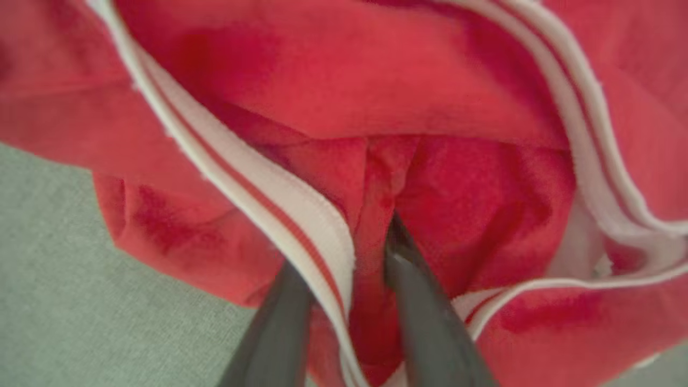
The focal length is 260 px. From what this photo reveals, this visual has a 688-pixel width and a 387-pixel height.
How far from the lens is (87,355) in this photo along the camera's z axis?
0.106 meters

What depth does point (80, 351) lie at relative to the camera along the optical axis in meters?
0.106

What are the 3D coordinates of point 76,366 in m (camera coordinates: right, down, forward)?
(-0.117, 0.071, 0.106)

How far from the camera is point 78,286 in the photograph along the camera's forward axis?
0.347 ft

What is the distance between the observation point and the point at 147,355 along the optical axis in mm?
108

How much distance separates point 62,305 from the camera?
4.14 inches

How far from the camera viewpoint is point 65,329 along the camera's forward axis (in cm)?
10.5

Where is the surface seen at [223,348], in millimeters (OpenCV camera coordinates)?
(-52, 62, 110)

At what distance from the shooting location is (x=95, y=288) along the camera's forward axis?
0.106 meters

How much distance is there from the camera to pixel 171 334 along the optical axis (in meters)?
0.109

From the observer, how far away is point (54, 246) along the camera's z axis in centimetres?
10.5
